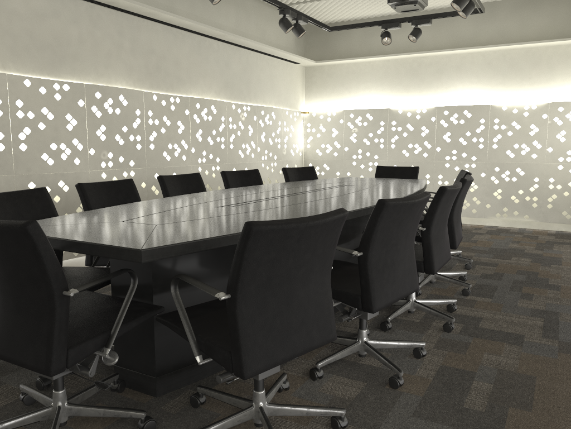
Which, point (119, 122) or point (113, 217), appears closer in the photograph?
point (113, 217)

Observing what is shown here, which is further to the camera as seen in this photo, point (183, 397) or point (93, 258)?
point (93, 258)

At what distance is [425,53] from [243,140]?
2.38 m

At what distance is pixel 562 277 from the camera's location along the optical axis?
359 cm

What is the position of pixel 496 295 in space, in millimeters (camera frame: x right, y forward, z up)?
(1352, 3176, -517)

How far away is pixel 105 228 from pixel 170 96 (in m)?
3.00

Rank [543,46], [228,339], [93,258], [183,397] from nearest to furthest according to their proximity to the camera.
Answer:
[228,339], [183,397], [93,258], [543,46]

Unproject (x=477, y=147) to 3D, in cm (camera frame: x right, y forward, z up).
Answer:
(223, 575, 77)

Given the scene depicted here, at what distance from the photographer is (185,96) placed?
4.68 m

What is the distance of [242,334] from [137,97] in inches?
129

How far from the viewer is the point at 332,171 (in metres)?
6.67

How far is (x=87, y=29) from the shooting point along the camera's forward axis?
3.76 meters

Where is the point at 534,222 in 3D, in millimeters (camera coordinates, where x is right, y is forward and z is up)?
(2854, 5669, -93)

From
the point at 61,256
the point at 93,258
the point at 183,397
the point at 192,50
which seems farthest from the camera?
the point at 192,50

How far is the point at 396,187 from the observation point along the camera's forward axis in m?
3.47

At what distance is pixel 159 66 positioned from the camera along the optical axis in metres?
4.43

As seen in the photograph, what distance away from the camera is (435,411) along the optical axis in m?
1.79

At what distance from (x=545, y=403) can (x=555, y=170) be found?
13.9ft

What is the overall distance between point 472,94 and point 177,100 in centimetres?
344

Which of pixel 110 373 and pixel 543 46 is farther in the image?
pixel 543 46

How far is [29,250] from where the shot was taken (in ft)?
4.38

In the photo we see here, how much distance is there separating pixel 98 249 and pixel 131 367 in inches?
25.8

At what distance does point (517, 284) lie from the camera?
343cm
